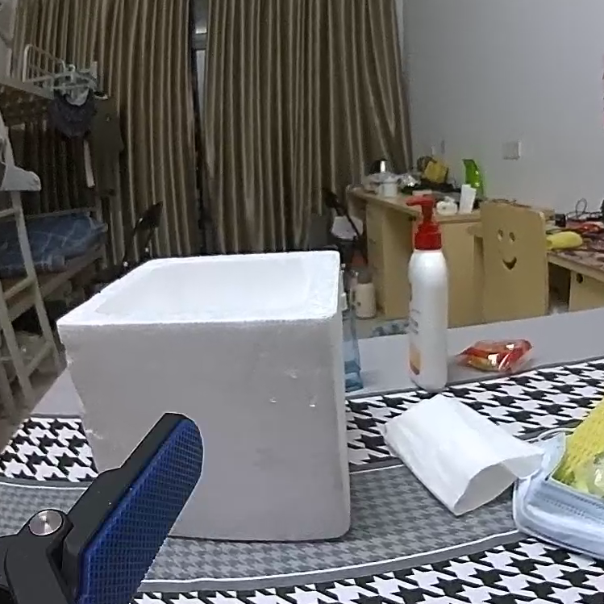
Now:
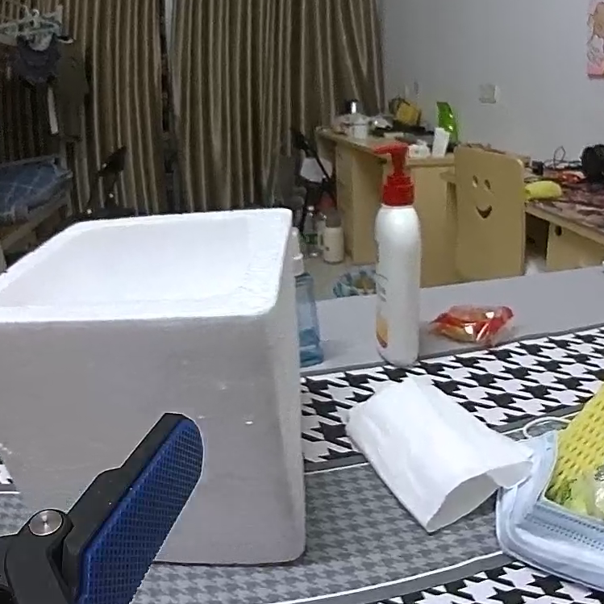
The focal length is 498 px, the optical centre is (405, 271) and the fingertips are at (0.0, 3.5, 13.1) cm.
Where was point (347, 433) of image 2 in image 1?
[385, 441]
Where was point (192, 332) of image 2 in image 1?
[268, 333]
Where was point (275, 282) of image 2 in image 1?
[334, 299]
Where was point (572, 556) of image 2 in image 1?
[576, 527]
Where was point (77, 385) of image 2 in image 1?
[170, 378]
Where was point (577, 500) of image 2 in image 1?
[580, 482]
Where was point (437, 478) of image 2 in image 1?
[461, 466]
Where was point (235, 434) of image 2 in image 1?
[299, 417]
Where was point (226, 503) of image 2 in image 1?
[286, 481]
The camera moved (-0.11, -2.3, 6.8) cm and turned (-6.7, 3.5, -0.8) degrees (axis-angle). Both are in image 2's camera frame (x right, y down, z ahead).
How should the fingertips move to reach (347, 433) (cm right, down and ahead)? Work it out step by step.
In image 1: (385, 441)
Lens distortion: small
Corrected for the turn = (385, 441) rotated by (6.7, -3.5, 0.8) degrees = (354, 378)
Shift in y = 378 - 433 = -55 px
Pixels from centre = 378 - 271 = 107 px
Depth = (focal length * move down - pixels from centre * move ahead) / shift = (498 * (-2.3) - 107 * 6.8) / (-55) = (-1145.4 - 727.6) / (-55) = -1873 / (-55) = 34.1 cm
Right of the camera: about -4.2 cm
Down from the camera: about 11.6 cm
From the fingertips = (right, down, depth) - fingertips = (-4.2, 11.6, 34.1) - (0.0, 3.5, 13.1) = (-4.2, 8.1, 21.0) cm
Between the fingers? no
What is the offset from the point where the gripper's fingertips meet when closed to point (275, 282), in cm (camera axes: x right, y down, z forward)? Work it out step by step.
In image 1: (334, 299)
Lens distortion: small
Corrected for the turn = (334, 299) rotated by (6.7, -3.5, 0.8) degrees = (303, 239)
Shift in y = 239 - 282 = -43 px
Pixels from centre = 239 - 271 = -32 px
Depth = (focal length * move down - pixels from centre * move ahead) / shift = (498 * (-2.3) - (-32) * 6.8) / (-43) = (-1145.4 - (-217.6)) / (-43) = -927.8 / (-43) = 21.6 cm
Right of the camera = (x - centre x) * depth / focal length = (275 - 405) * 21.6 / 498 = -5.6 cm
Down from the camera = (y - centre y) * depth / focal length = (282 - 271) * 21.6 / 498 = 0.5 cm
From the fingertips = (right, down, depth) - fingertips = (-5.6, 0.5, 21.6) - (0.0, 3.5, 13.1) = (-5.6, -3.0, 8.5) cm
Between the fingers? no
